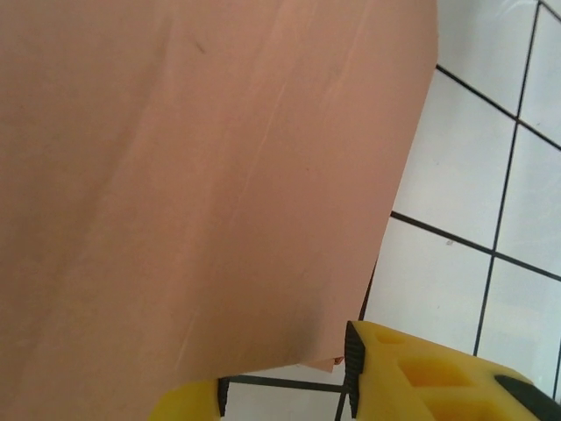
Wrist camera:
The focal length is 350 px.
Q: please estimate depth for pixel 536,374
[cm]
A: Somewhere near 25.6cm.
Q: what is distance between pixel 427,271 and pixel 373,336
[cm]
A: Roughly 14.8cm.
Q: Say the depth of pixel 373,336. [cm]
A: About 7.9cm from the camera.
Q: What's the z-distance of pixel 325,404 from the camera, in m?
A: I'd estimate 0.179m.
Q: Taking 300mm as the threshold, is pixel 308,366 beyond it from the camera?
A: no
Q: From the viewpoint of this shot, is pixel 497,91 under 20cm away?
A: no
